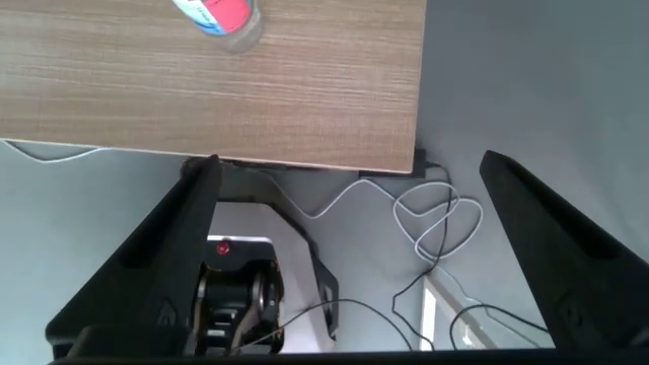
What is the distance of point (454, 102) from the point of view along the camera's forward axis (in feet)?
3.449

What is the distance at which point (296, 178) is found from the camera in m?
1.068

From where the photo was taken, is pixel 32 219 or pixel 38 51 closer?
pixel 38 51

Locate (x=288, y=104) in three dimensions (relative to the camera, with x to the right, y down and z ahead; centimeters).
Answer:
(-3.6, -8.0, 33.8)

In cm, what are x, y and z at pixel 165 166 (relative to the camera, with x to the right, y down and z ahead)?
(-51.5, -5.6, 108.1)

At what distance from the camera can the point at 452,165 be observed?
1.054m

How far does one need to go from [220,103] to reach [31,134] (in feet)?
0.680

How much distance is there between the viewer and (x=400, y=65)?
33.3 cm

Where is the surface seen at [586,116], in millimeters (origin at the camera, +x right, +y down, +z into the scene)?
(827, -215, 1037)

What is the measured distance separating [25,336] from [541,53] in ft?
6.284

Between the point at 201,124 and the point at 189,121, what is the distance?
1.3 cm

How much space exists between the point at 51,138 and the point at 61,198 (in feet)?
3.175

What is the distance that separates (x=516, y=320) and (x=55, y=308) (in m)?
1.508

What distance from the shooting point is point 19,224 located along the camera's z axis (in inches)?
43.90

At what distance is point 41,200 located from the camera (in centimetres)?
111.4

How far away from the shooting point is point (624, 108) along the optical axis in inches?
40.65

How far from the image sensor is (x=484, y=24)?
3.413 ft

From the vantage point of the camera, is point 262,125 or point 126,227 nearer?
point 262,125

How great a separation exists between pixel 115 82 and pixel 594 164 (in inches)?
50.26

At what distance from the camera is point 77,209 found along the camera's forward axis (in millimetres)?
1104
